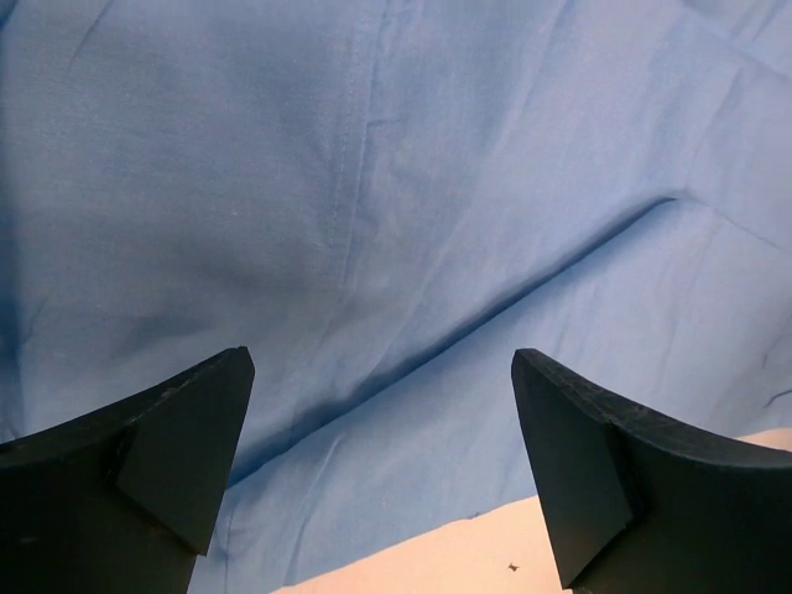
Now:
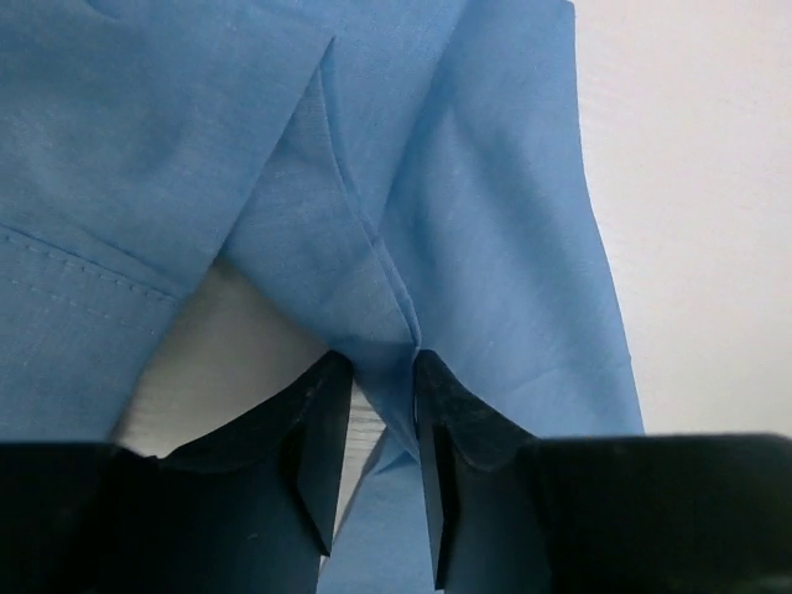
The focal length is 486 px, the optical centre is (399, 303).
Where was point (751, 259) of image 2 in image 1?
out of view
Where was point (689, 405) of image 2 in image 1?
out of view
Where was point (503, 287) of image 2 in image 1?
out of view
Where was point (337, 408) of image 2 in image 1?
on the gripper
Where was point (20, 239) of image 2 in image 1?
out of view
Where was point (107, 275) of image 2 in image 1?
out of view
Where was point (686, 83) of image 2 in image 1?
out of view
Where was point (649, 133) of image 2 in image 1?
out of view
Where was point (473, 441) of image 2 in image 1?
on the gripper
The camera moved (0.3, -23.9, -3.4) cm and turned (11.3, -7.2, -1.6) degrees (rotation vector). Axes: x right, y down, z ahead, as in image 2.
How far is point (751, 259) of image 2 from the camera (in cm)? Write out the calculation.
Same point in image 1: out of view, so can't triangulate
Depth by eye ≈ 20.0 cm
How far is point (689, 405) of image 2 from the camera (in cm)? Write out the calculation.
Same point in image 1: out of view, so can't triangulate
Depth by eye ≈ 20.8 cm
